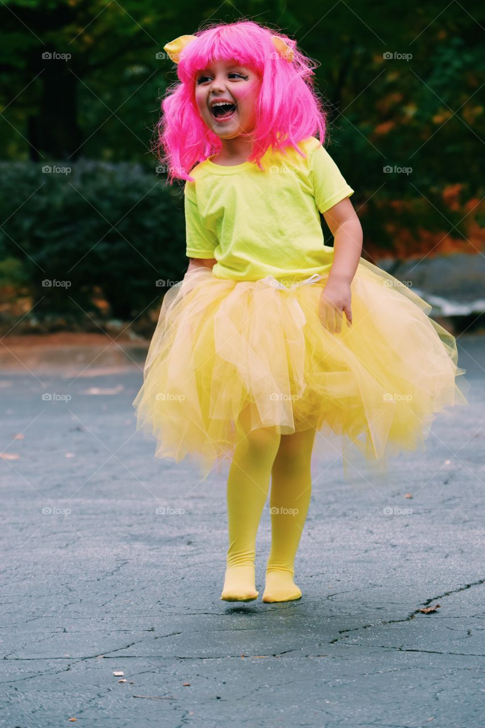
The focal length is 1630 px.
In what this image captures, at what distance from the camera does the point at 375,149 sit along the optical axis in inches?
1115

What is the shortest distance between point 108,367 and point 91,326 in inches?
111

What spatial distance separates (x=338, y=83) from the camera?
30206 millimetres

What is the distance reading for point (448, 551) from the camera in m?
6.80

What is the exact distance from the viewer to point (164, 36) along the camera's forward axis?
2466 centimetres

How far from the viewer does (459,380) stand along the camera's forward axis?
6.50 metres

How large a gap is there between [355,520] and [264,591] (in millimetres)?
1979

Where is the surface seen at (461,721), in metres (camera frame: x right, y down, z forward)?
(0.53, 0.87, 3.97)

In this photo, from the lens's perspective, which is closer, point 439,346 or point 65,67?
point 439,346

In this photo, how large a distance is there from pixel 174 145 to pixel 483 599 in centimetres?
205

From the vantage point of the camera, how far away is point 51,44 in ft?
82.3

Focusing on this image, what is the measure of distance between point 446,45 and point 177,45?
19420mm

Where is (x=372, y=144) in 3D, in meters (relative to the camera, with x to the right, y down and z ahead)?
(2.20, -3.72, 27.69)

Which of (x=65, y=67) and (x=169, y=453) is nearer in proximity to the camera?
(x=169, y=453)

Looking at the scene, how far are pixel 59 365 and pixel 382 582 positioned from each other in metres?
13.8

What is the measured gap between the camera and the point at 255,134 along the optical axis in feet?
19.1

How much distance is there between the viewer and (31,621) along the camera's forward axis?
5.51 meters

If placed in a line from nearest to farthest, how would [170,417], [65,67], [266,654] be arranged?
[266,654], [170,417], [65,67]

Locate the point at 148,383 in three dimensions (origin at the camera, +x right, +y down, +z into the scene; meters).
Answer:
(-0.34, 0.07, 5.85)

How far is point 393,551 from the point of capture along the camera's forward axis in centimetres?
687

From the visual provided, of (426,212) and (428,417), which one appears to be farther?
(426,212)

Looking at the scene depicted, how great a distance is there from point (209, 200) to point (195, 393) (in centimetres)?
74

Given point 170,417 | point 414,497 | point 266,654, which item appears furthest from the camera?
point 414,497
